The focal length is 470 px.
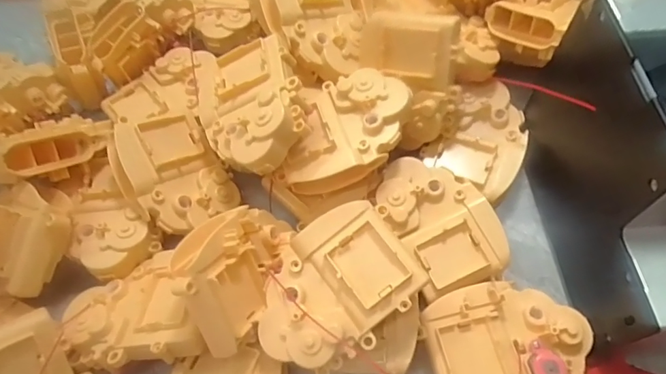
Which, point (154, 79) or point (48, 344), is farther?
point (154, 79)

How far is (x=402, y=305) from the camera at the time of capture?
0.852ft

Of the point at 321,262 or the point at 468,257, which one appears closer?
the point at 321,262

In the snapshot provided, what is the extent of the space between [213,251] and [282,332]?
5.9 cm

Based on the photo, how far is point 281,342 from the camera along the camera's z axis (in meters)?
0.260

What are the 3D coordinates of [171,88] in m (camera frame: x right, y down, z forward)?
(-0.136, -0.084, 0.395)

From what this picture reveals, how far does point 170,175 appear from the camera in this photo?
329 mm

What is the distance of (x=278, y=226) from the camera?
1.028 ft

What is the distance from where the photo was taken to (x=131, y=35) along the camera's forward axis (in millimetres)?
374

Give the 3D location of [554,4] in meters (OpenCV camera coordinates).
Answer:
(0.157, -0.129, 0.330)

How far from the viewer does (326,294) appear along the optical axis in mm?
269

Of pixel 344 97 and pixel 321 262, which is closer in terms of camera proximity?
pixel 321 262

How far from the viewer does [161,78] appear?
1.301 ft

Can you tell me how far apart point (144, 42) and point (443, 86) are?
0.807 feet

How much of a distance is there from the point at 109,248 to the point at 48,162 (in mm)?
76

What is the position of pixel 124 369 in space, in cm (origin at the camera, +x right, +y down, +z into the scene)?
(-13.3, 11.7, 29.7)

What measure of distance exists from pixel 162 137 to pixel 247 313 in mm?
145

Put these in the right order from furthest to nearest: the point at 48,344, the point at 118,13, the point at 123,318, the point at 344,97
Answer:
the point at 118,13
the point at 344,97
the point at 123,318
the point at 48,344

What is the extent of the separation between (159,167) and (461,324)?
226mm

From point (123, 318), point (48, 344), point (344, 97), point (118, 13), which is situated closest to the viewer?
point (48, 344)

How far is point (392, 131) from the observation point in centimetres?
31.4

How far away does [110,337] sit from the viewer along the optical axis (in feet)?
0.900

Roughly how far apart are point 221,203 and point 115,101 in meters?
0.142
